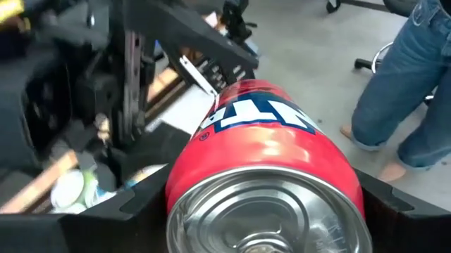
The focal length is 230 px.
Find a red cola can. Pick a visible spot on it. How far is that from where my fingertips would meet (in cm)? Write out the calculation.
Where the fingertips would meet: pixel (248, 168), depth ~ 11.0 cm
Red cola can: pixel (265, 197), depth ~ 6.4 cm
Forward = object depth - fingertip depth = 6.4 - 11.0 = -4.6 cm
Right of the fingertips ~ 0.1 cm
Down from the fingertips ~ 0.0 cm
Straight-line distance = sqrt(forward**2 + right**2 + down**2) = sqrt((-4.6)**2 + 0.1**2 + 0.0**2) = 4.6 cm
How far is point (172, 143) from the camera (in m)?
0.189
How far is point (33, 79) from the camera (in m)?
0.103
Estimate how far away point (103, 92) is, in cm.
14.2
